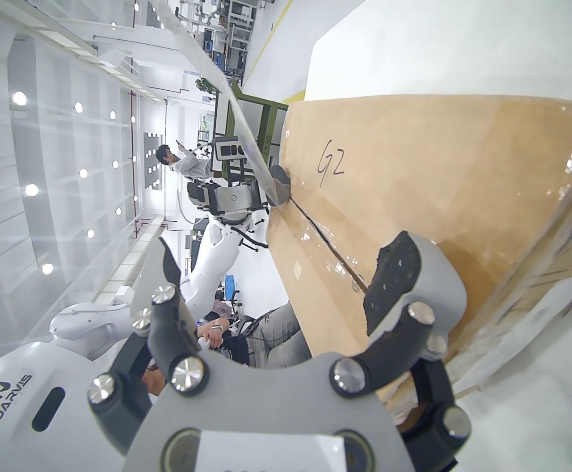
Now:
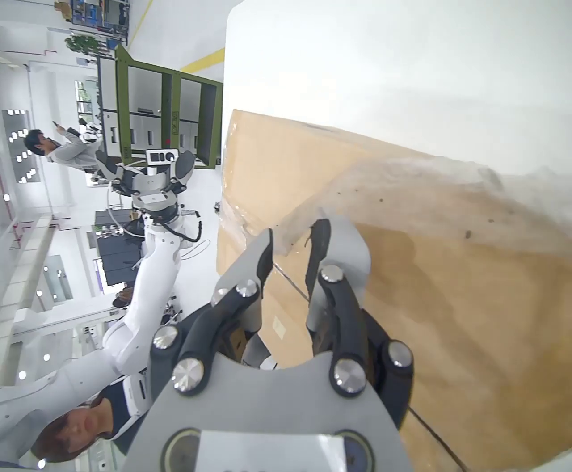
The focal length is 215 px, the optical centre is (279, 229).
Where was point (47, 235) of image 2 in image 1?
[157, 232]
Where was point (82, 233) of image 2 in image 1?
[182, 235]
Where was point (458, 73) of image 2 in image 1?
[483, 59]
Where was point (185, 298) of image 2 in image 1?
[248, 306]
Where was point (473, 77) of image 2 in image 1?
[495, 60]
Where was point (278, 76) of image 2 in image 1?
[343, 91]
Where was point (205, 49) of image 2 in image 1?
[301, 86]
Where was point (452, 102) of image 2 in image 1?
[478, 85]
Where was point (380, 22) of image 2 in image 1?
[422, 32]
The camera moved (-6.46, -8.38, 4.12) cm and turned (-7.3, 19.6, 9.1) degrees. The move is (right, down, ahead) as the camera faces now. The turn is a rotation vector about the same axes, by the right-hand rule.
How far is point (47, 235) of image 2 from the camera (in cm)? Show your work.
Same point in image 1: (157, 232)
Lens distortion: too large to triangulate
Depth ≈ 458.7 cm
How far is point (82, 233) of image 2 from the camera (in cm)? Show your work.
Same point in image 1: (182, 235)
Lens distortion: too large to triangulate
Depth ≈ 491.6 cm
